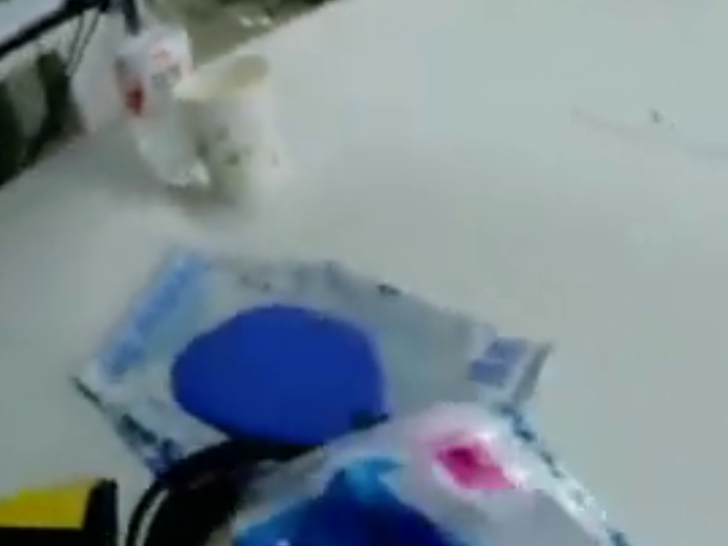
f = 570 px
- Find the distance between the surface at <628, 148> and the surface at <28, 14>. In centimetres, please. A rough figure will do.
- Approx. 58 centimetres.
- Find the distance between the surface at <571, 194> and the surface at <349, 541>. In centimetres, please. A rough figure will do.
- Approx. 25 centimetres.
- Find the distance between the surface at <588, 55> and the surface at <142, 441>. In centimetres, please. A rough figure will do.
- Approx. 49 centimetres.
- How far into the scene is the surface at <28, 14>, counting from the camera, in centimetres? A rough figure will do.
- Approx. 49 centimetres.
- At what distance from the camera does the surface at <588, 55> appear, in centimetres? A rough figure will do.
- Approx. 49 centimetres.
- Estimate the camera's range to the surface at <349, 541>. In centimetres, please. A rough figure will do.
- Approx. 16 centimetres.
